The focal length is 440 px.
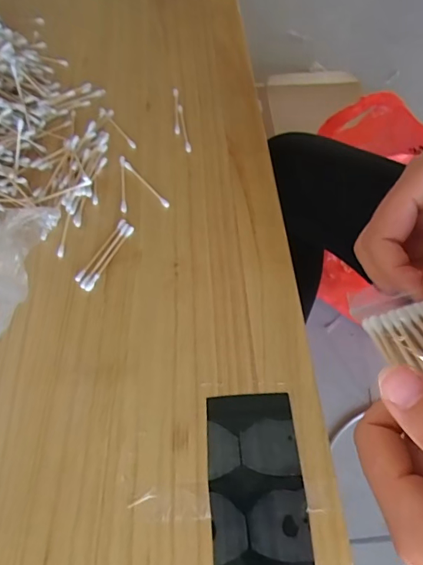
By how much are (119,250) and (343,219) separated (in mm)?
250

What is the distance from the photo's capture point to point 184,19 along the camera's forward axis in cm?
58.7

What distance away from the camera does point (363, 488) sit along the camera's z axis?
0.705 metres

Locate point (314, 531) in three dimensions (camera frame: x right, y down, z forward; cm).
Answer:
(6.4, 15.6, 27.4)

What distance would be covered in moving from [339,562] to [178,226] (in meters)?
0.281

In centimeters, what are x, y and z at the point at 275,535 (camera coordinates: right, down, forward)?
(4.0, 15.8, 27.3)

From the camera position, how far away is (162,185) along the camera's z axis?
1.400 feet

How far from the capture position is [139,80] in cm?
52.4

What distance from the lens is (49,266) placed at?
1.241 ft

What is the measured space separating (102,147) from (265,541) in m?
0.373

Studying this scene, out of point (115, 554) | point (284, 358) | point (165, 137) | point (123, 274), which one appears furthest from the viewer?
point (165, 137)

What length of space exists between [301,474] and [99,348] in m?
0.173

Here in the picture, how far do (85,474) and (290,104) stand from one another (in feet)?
4.085

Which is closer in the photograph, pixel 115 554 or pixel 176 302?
pixel 115 554

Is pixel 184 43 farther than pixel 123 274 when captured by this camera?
Yes

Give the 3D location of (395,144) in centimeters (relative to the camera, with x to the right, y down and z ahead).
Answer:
(36.8, -27.6, 87.5)

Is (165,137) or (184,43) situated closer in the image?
(165,137)

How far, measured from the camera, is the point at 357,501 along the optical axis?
695 mm

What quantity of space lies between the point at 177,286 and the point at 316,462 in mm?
170

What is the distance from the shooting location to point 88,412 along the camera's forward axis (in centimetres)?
31.5

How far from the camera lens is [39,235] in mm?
397

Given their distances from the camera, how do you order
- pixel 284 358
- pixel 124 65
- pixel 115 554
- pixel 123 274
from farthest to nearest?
pixel 124 65
pixel 123 274
pixel 284 358
pixel 115 554

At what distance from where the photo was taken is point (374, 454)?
0.578ft
